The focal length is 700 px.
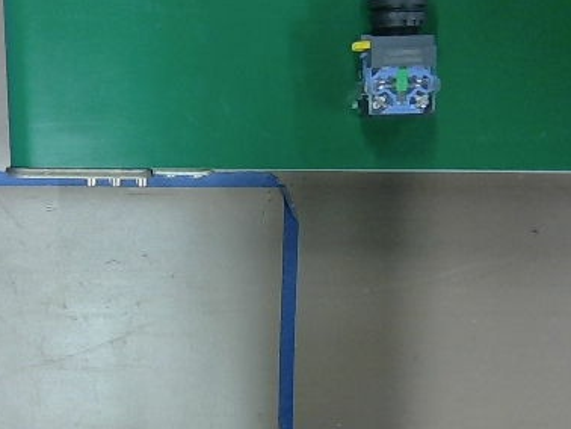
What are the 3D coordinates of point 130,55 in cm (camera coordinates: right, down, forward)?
(-8.5, -8.7, 38.2)

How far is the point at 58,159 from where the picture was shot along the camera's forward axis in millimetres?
385

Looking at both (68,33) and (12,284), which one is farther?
(12,284)

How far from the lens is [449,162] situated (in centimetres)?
40.4

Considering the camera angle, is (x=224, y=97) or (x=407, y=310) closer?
(x=224, y=97)

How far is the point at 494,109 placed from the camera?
0.403 m

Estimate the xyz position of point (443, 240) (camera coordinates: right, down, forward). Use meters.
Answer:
(0.105, 0.018, 0.482)

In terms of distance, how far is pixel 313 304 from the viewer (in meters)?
0.481

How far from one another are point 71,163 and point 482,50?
23.4 cm

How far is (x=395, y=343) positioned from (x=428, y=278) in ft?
0.165

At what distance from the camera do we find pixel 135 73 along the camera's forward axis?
15.09 inches

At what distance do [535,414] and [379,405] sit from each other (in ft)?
0.359

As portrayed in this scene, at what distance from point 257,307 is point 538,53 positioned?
230 millimetres

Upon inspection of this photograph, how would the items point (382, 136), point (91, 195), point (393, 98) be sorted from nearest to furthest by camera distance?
point (393, 98), point (382, 136), point (91, 195)

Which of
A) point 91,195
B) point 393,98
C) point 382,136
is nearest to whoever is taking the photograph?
point 393,98

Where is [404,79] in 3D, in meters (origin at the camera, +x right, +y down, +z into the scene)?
(0.060, -0.069, 0.373)

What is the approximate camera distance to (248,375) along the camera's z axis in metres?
0.484

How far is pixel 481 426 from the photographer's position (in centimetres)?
50.0

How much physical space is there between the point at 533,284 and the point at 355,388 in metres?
0.140

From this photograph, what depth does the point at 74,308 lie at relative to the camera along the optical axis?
1.536 feet

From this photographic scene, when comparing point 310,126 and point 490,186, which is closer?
point 310,126

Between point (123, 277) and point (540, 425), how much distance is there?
311 millimetres

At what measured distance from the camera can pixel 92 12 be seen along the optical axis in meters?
0.377
